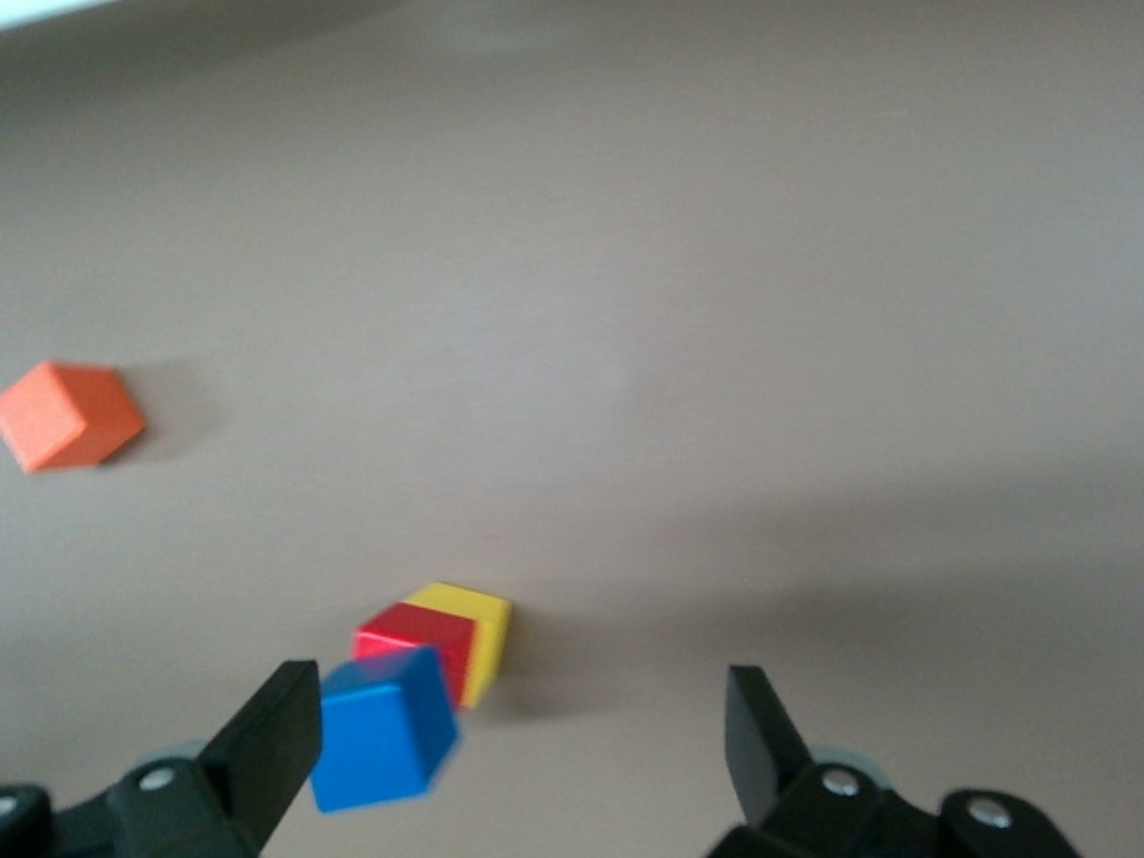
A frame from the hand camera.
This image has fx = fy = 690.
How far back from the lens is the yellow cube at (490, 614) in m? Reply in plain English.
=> The camera is separated from the yellow cube at (490, 614) by 0.389 m.
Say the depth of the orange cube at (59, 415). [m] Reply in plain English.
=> In camera coordinates, the orange cube at (59, 415) has a depth of 0.401 m.
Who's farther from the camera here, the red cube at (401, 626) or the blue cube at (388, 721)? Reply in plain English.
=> Comparing the blue cube at (388, 721) and the red cube at (401, 626), the more distant object is the red cube.
